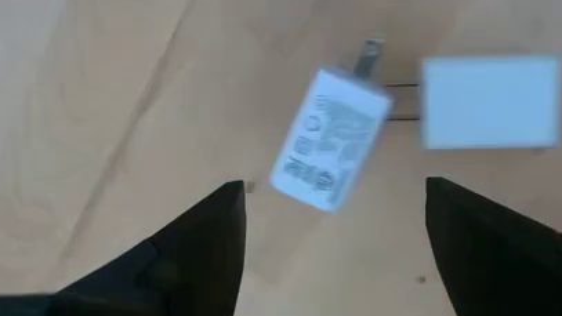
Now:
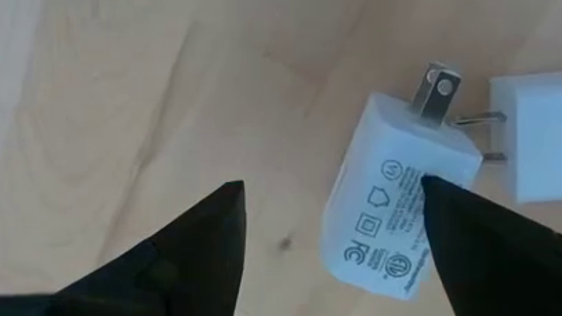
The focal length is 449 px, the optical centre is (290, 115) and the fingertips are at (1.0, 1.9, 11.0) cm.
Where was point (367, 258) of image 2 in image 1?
[302, 173]
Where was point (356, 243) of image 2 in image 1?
[294, 160]
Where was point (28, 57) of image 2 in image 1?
[56, 18]
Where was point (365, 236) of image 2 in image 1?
[300, 155]
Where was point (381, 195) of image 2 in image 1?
[315, 122]
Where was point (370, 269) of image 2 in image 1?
[304, 182]
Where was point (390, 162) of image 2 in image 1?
[321, 96]
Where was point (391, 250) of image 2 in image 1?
[320, 167]
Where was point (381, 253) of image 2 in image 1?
[313, 169]
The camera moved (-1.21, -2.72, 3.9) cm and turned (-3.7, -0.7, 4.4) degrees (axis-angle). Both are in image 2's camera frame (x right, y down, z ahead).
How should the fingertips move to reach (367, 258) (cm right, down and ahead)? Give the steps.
In image 1: (302, 173)
Lens distortion: small
With the camera's turn undone = (302, 173) rotated by (3.7, 0.7, -4.4) degrees = (311, 142)
Disparity in y = 142 − 258 = -116 px
Pixels from centre = 142 − 115 = 27 px
Depth = (focal length × move down − pixels from centre × move ahead) ÷ disparity = (449 × (-2.72) − 27 × 3.9) ÷ (-116) = (-1221.28 − 105.3) ÷ (-116) = -1326.58 ÷ (-116) = 11.4 cm
Right of the camera = (x − centre x) × depth ÷ focal length = (367 − 290) × 11.4 ÷ 449 = 2.0 cm
Down from the camera = (y − centre y) × depth ÷ focal length = (258 − 115) × 11.4 ÷ 449 = 3.6 cm
Offset = (right, down, depth) − fingertips = (2.0, 3.6, 11.4) − (1.0, 1.9, 11.0) = (1.0, 1.7, 0.4) cm
Is that point where the fingertips would close? no
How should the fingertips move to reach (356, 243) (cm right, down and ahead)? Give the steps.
In image 1: (294, 160)
Lens distortion: small
With the camera's turn undone = (294, 160) rotated by (3.7, 0.7, -4.4) degrees = (302, 130)
Disparity in y = 130 − 243 = -113 px
Pixels from centre = 130 − 115 = 15 px
Depth = (focal length × move down − pixels from centre × move ahead) ÷ disparity = (449 × (-2.72) − 15 × 3.9) ÷ (-113) = (-1221.28 − 58.5) ÷ (-113) = -1279.78 ÷ (-113) = 11.3 cm
Right of the camera = (x − centre x) × depth ÷ focal length = (356 − 290) × 11.3 ÷ 449 = 1.7 cm
Down from the camera = (y − centre y) × depth ÷ focal length = (243 − 115) × 11.3 ÷ 449 = 3.2 cm
Offset = (right, down, depth) − fingertips = (1.7, 3.2, 11.3) − (1.0, 1.9, 11.0) = (0.7, 1.3, 0.3) cm
Is that point where the fingertips would close? maybe
